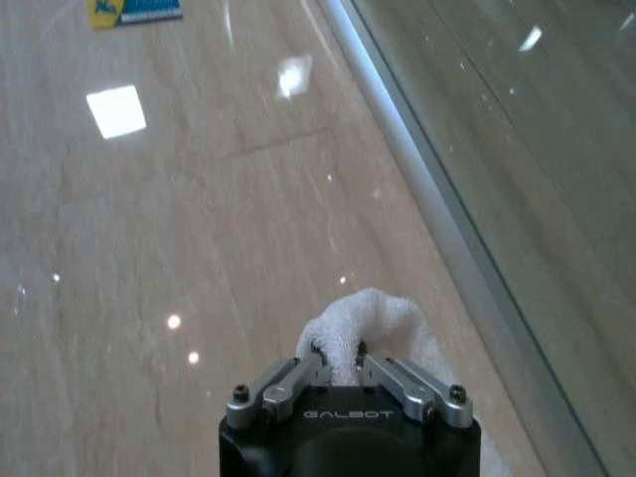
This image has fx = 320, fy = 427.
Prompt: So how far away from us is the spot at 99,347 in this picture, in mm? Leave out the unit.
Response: 367

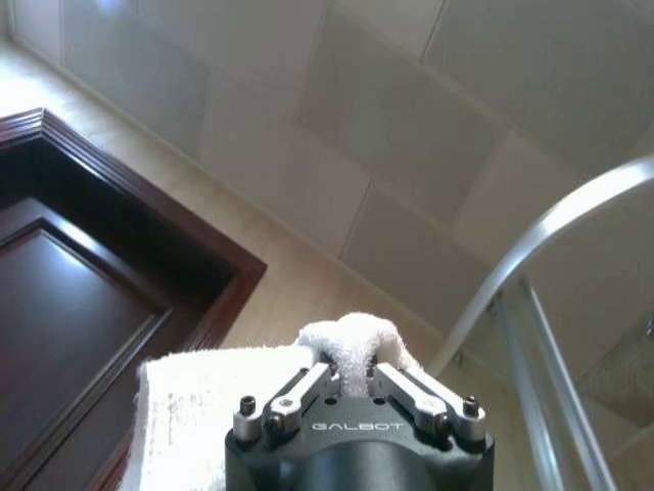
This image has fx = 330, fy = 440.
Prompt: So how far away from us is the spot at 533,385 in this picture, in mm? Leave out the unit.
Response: 549

